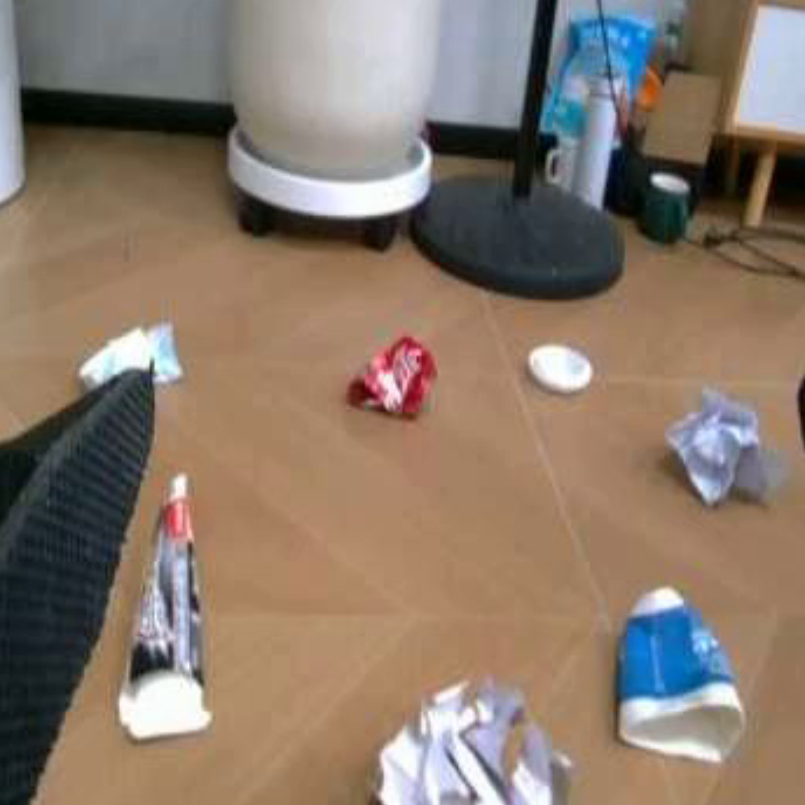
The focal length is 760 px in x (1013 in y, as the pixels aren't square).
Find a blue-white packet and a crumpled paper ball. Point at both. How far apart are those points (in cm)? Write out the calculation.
Blue-white packet: pixel (675, 677), depth ≈ 68.5 cm
Crumpled paper ball: pixel (469, 778), depth ≈ 54.6 cm
Offset across the image ≈ 20.3 cm
Depth offset = 68.5 − 54.6 = 13.9 cm
Straight-line distance = √(offset across the image² + depth offset²) = √(20.3² + 13.9²) = 24.6 cm
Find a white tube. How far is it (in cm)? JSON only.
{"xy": [167, 611], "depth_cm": 68.2}
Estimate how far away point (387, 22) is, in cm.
124.2
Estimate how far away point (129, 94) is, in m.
1.745
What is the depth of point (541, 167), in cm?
177.7
